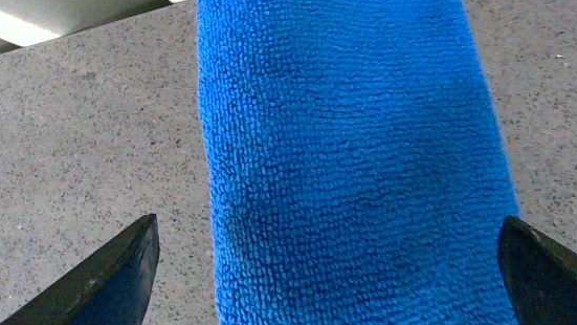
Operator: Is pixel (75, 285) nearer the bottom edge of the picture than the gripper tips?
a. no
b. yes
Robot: b.
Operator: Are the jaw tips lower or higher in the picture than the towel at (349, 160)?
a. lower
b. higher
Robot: a.
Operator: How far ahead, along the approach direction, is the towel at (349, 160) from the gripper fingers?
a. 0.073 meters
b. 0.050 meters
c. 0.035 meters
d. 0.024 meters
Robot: d.
